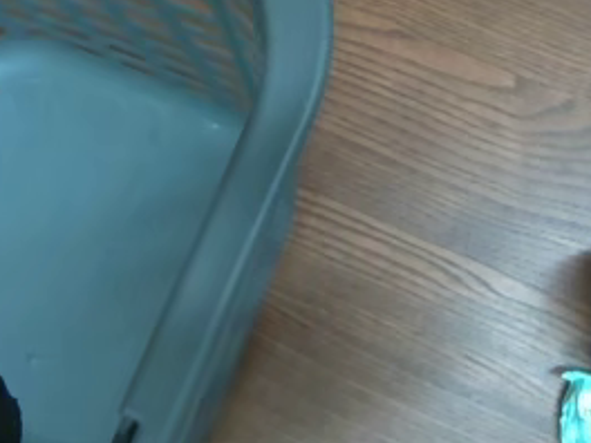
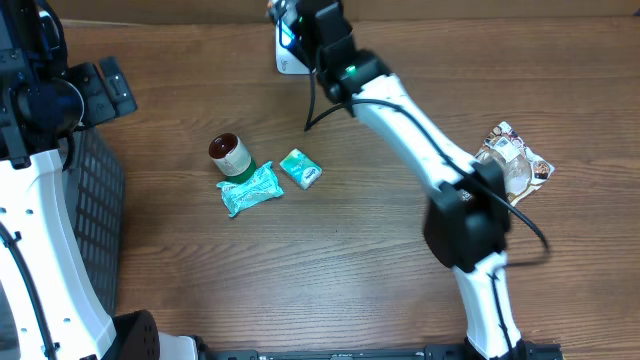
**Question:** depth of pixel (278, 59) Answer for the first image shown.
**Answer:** Around 192 millimeters

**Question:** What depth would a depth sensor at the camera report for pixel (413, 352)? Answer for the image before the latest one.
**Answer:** Around 452 millimeters

